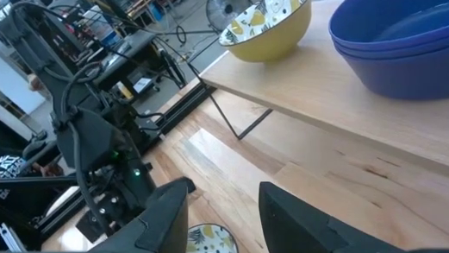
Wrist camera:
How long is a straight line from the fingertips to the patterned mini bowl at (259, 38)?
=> About 254mm from the patterned mini bowl at (259, 38).
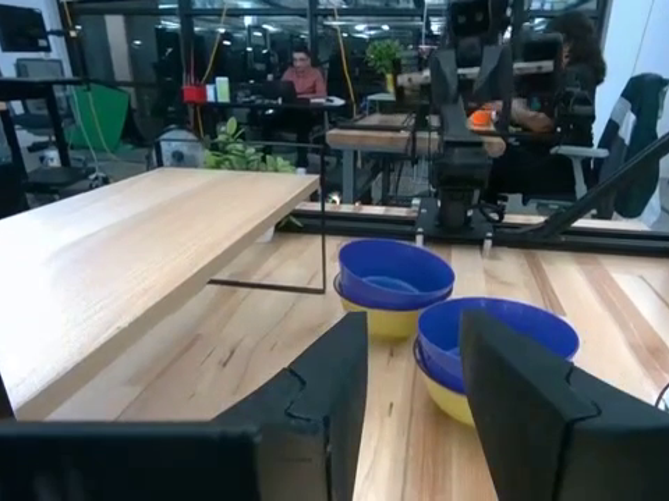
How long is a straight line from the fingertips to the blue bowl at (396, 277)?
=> About 397mm from the blue bowl at (396, 277).
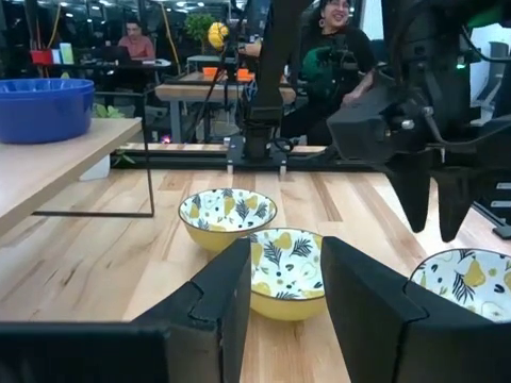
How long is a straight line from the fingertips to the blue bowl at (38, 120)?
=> About 331mm from the blue bowl at (38, 120).
